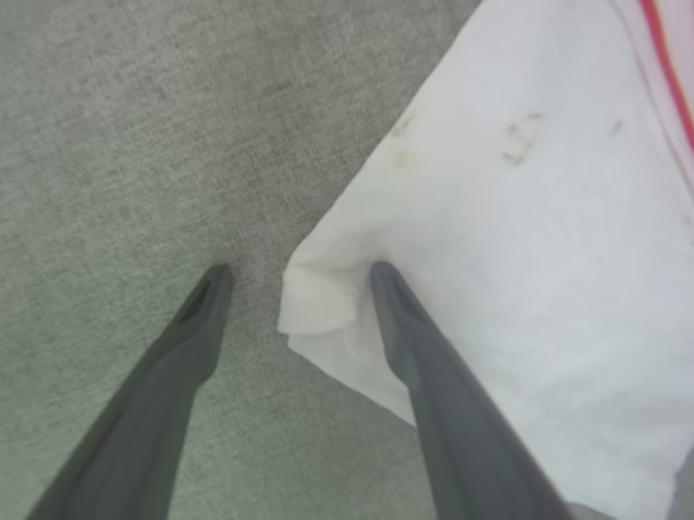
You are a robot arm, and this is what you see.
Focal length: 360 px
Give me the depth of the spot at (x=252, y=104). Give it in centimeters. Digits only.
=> 8.5
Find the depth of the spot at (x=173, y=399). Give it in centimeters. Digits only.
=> 6.9
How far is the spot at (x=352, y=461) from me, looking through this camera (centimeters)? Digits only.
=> 10.7
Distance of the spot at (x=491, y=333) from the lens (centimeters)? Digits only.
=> 10.7
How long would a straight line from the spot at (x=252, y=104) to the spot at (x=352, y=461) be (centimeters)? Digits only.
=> 10.5
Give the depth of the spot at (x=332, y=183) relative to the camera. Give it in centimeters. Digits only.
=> 9.1
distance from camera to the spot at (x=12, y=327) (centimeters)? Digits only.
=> 8.8
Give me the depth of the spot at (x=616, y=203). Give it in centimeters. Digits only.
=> 10.4
